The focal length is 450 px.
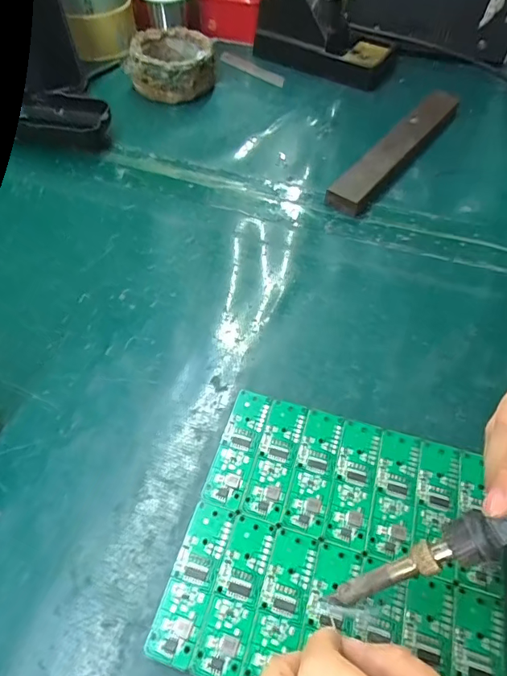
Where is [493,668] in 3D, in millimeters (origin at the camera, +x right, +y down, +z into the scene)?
(104, 143, 196)

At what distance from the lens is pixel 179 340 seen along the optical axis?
0.308 meters

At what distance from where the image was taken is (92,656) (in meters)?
0.206

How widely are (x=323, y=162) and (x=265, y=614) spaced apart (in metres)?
0.369

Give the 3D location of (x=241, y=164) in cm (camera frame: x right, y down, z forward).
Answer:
(-1.1, -16.0, 41.9)

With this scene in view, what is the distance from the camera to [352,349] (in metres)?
0.306

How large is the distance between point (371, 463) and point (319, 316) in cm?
11.2

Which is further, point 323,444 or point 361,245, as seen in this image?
point 361,245

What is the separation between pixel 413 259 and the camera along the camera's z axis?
355mm

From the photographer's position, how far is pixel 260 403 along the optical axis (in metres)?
0.270

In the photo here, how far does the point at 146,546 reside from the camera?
9.20 inches

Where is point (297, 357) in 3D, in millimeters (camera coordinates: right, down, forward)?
(29, 13, 303)

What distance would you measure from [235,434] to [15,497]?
0.402 feet

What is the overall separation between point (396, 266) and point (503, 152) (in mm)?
202

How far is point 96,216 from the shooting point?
14.75 inches

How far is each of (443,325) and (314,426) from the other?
0.128 meters

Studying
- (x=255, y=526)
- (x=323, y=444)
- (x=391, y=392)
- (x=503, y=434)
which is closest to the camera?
(x=503, y=434)

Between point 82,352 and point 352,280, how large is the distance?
0.199 m

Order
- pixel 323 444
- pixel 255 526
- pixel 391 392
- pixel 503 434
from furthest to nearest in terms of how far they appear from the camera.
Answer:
pixel 391 392 > pixel 323 444 > pixel 255 526 > pixel 503 434

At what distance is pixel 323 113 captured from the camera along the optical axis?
468 mm

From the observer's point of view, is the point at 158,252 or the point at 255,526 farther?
the point at 158,252

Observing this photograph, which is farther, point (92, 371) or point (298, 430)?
point (92, 371)

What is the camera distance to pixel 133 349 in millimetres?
302
